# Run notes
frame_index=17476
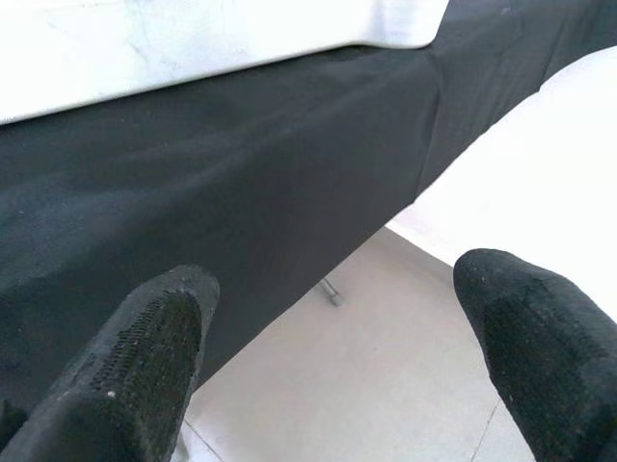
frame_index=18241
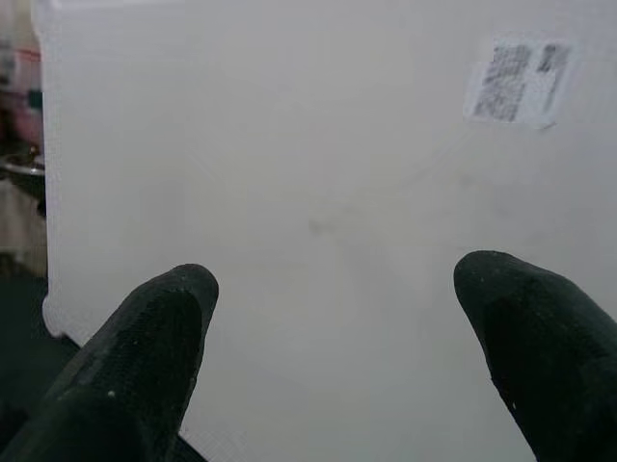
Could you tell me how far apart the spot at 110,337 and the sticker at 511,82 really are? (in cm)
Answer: About 27.4 cm.
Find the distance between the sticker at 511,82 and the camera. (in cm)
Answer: About 25.4 cm.
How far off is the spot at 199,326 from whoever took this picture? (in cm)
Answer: About 8.4 cm.
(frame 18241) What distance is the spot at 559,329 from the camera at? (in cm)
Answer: About 6.8 cm.
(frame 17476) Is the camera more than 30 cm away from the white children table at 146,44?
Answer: No.
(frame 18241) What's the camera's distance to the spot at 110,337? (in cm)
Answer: About 6.7 cm.
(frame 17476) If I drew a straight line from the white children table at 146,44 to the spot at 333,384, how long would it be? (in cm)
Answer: About 77.4 cm.
